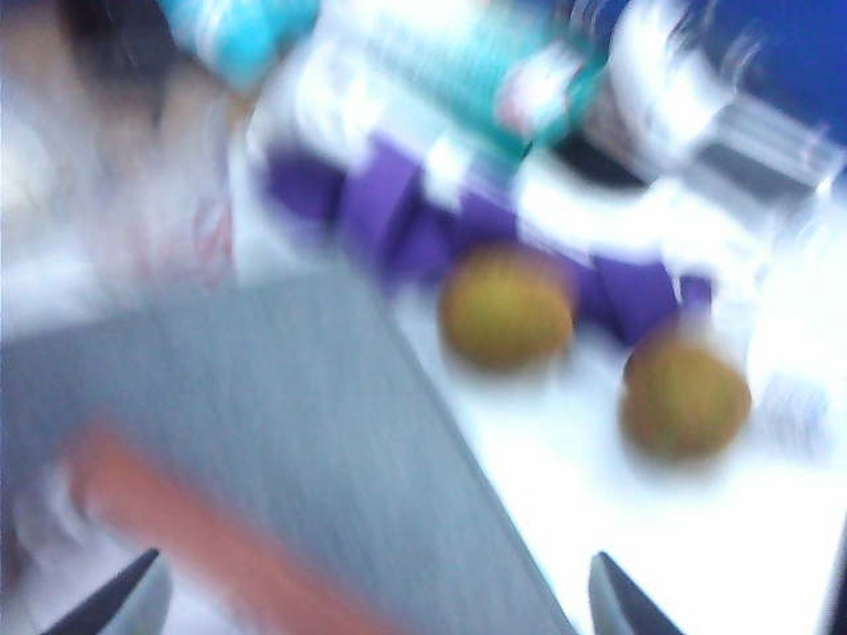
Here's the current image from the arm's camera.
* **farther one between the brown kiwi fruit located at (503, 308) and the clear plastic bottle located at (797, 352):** the clear plastic bottle
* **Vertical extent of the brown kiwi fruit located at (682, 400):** 5.1 cm
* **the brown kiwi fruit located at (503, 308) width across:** 6.7 cm
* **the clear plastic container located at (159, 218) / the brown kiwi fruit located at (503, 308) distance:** 19.7 cm
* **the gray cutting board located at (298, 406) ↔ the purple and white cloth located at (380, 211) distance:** 12.4 cm
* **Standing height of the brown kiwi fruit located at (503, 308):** 5.0 cm
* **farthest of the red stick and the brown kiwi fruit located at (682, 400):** the brown kiwi fruit
